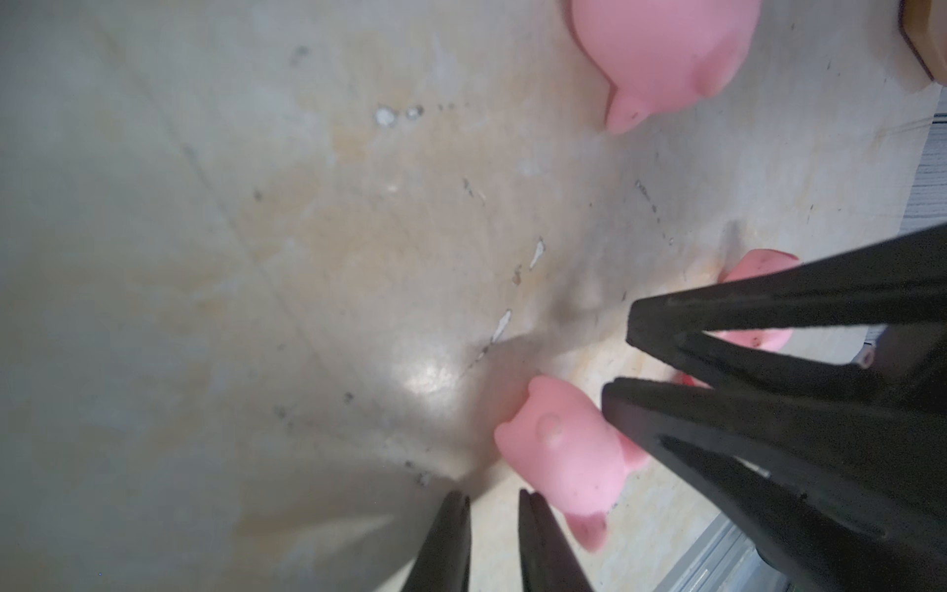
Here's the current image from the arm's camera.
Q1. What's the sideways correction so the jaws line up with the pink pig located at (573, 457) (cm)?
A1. 2.2 centimeters right, more or less.

